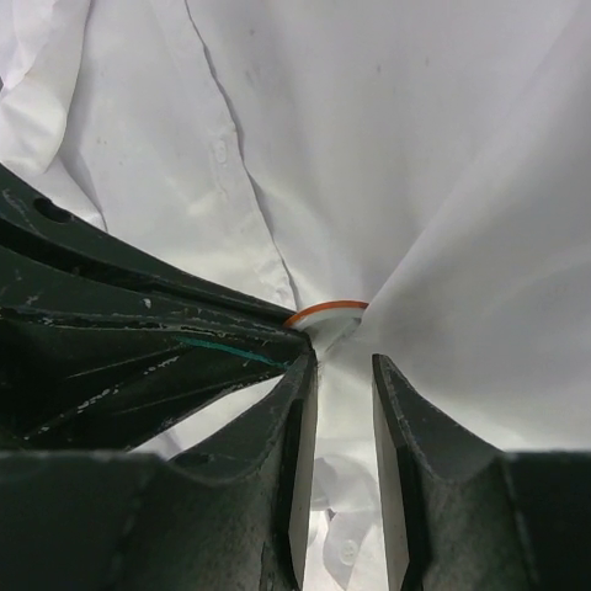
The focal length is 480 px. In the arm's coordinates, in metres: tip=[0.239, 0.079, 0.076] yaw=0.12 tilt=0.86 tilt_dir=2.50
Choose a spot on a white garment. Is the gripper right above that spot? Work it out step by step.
White garment: pixel (507, 172)
Going straight down, the gripper lands at: (440, 313)
Offset right in the image ≈ 0.036 m
Offset up in the image ≈ 0.057 m
Image right, in the arm's axes = (cos(yaw), sin(yaw)) = (cos(0.12), sin(0.12)) = (0.993, 0.120)
Image up, in the arm's axes = (-sin(yaw), cos(yaw)) = (-0.120, 0.993)
Move = offset right × image right + offset up × image up = 0.036 × (0.993, 0.120) + 0.057 × (-0.120, 0.993) = (0.029, 0.061) m
Target = tip + move = (0.239, 0.079) + (0.029, 0.061) = (0.268, 0.140) m
Length of the move = √(0.029² + 0.061²) = 0.068 m
Lined up (within 0.02 m)? 0.068 ≥ 0.02, so no
